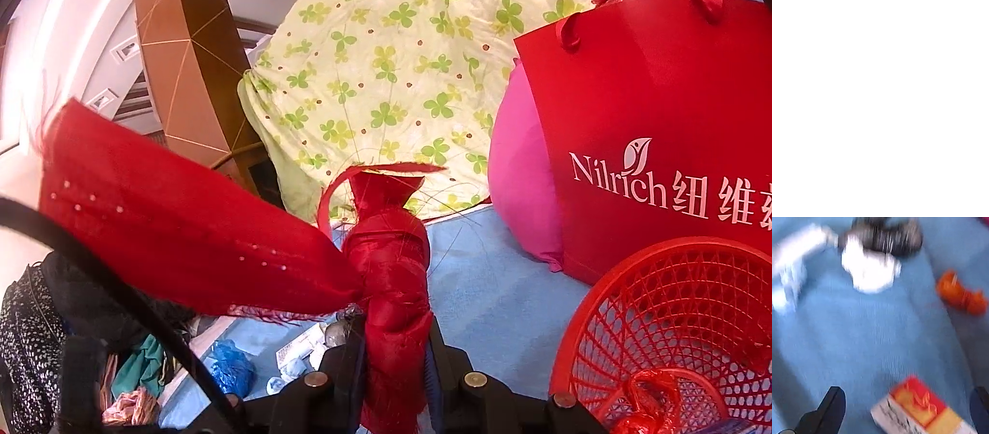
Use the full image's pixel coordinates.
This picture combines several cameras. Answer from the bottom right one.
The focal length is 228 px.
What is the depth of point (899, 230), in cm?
28.1
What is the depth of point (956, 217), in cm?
44.2
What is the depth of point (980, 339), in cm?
26.3
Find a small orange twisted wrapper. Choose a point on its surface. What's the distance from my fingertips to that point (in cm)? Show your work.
Where the fingertips would meet: pixel (904, 391), depth ≈ 13.1 cm
Small orange twisted wrapper: pixel (961, 293), depth ≈ 27.6 cm
Ahead = object depth - fingertip depth = 27.6 - 13.1 = 14.5 cm
Right of the fingertips ≈ 7.0 cm
Down from the fingertips ≈ -8.3 cm
Total distance = sqrt(ahead^2 + right^2 + down^2) = sqrt(14.5^2 + 7.0^2 + (-8.3)^2) = 18.1 cm
